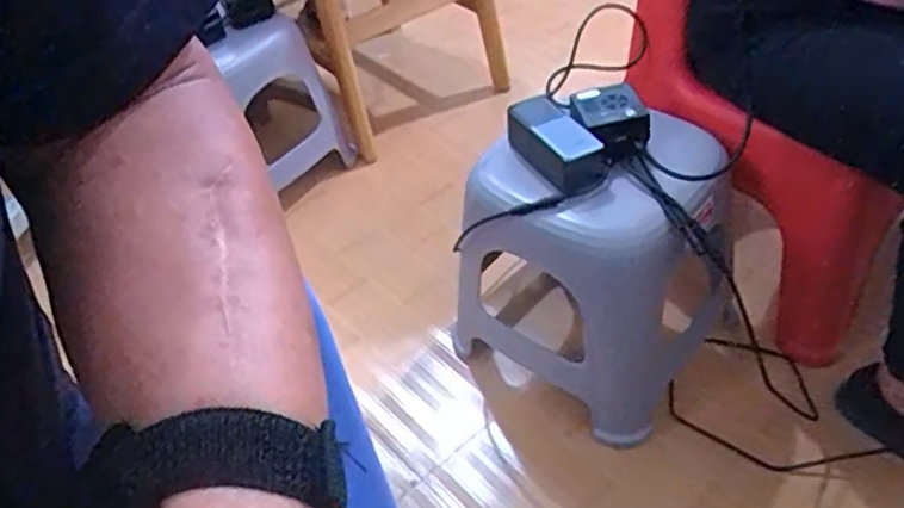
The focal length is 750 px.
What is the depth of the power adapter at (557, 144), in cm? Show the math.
Edges: (512, 105), (596, 182)
Physical size ~ 13.5 cm
Size in pixels = sqrt((596 - 512)**2 + (182 - 105)**2) = 114 px
Distance = focal length * physical size / size in pixels = 750 * 13.5 / 114 = 88.8 cm
